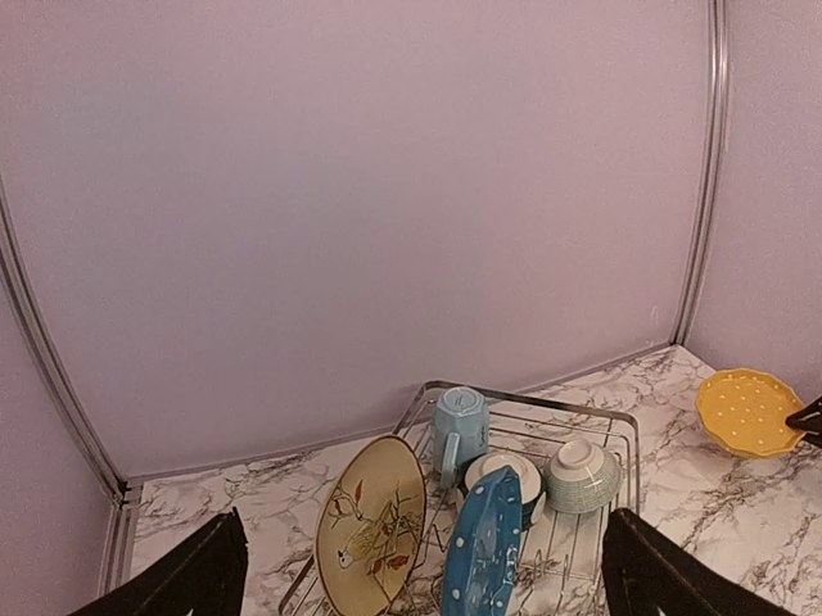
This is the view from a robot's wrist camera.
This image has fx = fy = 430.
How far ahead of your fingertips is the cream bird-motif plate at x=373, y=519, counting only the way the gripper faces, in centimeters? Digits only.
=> 22.4
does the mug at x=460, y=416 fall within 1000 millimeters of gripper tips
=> yes
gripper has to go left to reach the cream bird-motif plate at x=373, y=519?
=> yes
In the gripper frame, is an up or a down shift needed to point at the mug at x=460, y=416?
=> down
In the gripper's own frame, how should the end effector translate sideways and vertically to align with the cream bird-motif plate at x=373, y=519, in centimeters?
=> left: 4.9 and down: 27.2
